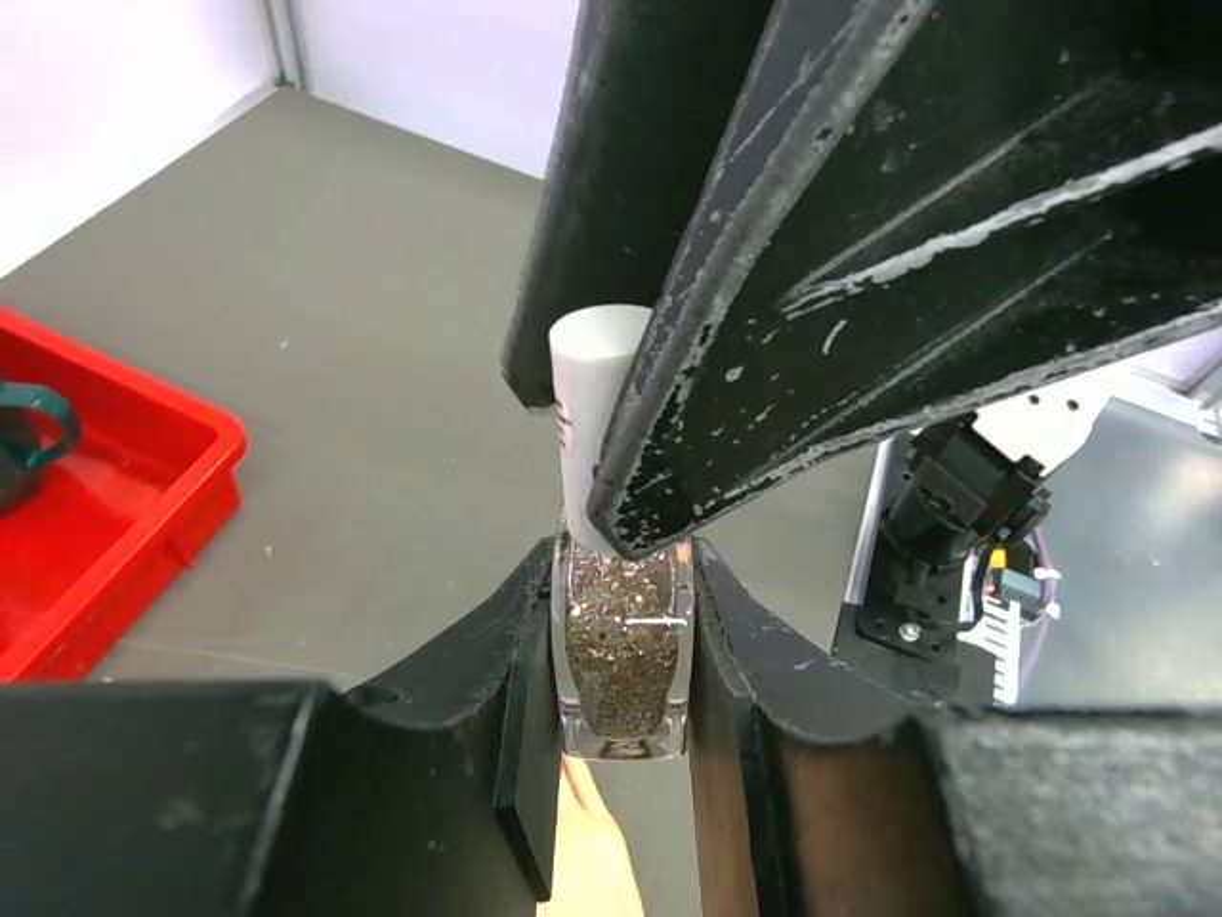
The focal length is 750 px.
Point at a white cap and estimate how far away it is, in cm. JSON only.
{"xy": [596, 373], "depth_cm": 8.9}
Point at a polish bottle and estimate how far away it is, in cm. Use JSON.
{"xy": [619, 660], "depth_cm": 10.3}
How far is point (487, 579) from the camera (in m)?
0.506
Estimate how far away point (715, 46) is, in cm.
8.7
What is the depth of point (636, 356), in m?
0.082
